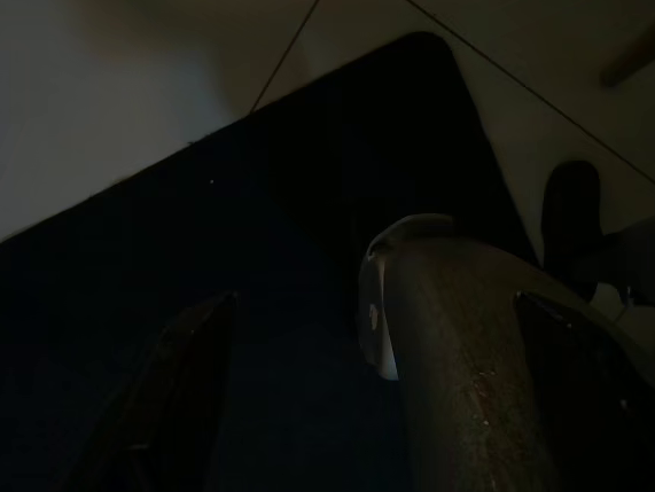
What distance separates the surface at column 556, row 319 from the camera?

9.1 centimetres

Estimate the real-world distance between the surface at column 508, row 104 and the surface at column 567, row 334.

54.2 centimetres

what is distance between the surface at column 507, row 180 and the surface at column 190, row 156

39.3 centimetres

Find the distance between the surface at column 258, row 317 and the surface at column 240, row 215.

13.2 centimetres

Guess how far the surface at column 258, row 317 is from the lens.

60.2 centimetres

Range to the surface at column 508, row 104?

56.4 centimetres

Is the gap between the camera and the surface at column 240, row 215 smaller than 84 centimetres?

yes

